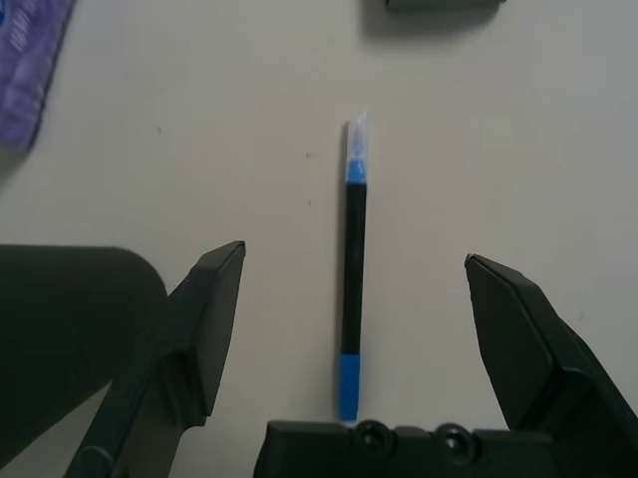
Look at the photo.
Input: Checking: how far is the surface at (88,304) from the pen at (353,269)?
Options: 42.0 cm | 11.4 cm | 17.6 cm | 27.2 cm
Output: 11.4 cm
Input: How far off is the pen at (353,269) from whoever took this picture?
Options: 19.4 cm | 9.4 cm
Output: 19.4 cm
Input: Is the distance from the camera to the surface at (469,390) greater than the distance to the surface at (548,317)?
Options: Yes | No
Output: Yes
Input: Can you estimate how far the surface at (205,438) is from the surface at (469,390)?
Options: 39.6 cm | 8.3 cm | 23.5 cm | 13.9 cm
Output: 13.9 cm
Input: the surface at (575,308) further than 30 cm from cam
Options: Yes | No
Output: No
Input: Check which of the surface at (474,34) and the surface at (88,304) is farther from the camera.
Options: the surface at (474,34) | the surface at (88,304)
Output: the surface at (474,34)
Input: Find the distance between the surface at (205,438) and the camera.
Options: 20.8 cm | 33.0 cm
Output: 20.8 cm
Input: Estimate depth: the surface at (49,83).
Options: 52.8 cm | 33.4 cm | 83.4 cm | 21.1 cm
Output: 21.1 cm
